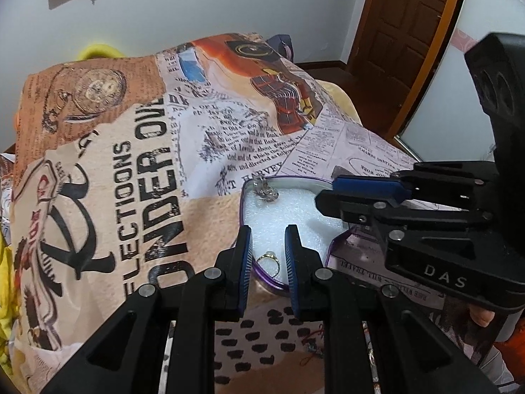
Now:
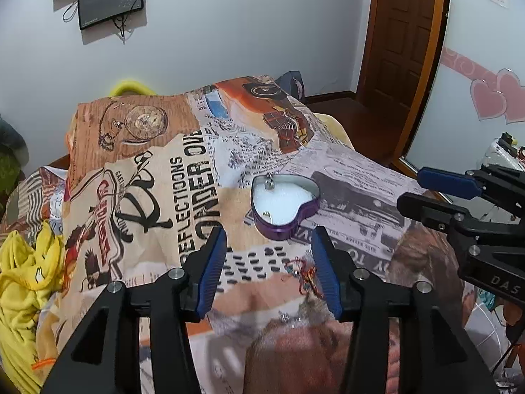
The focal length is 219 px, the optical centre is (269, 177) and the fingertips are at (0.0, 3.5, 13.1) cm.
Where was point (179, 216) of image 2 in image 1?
[124, 249]
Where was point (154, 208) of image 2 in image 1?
[89, 233]
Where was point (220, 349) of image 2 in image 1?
out of view
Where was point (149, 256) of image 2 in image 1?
[86, 324]
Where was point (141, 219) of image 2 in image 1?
[71, 256]
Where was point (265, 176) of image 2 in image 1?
[262, 181]
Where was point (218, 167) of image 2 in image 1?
[184, 159]
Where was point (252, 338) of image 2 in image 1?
out of view
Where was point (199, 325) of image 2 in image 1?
out of view
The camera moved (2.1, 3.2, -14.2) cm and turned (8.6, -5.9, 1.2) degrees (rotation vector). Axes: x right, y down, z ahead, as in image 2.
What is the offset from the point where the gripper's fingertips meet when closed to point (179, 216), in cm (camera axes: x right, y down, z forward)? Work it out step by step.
Same point in image 1: (124, 249)
Lens distortion: too large to triangulate
Estimated depth ≈ 29.7 cm
Right of the camera ≈ -13.3 cm
Down from the camera ≈ 5.7 cm
From the fingertips = (right, down, depth) - fingertips = (-13.3, 5.7, 29.7) - (0.0, 3.5, 13.1) = (-13.3, 2.2, 16.6) cm
Between the fingers? no
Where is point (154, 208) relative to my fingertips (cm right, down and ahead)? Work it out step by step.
Same point in image 1: (89, 233)
Lens distortion: too large to triangulate
Estimated depth ≈ 29.5 cm
Right of the camera ≈ -17.4 cm
Down from the camera ≈ 4.7 cm
From the fingertips = (right, down, depth) - fingertips = (-17.4, 4.7, 29.5) - (0.0, 3.5, 13.1) = (-17.4, 1.2, 16.4) cm
Between the fingers? no
